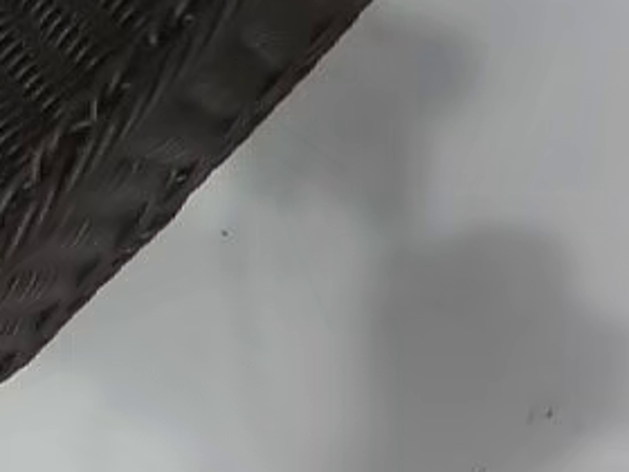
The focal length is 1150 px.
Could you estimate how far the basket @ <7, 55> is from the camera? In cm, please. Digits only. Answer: 36.5
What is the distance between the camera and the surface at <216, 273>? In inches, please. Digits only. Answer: 13.7
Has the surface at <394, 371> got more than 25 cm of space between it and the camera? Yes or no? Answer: Yes
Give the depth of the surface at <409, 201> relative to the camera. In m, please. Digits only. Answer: 0.330
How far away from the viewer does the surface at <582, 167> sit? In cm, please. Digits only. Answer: 31.4
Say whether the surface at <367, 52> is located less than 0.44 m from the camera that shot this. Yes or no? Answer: Yes
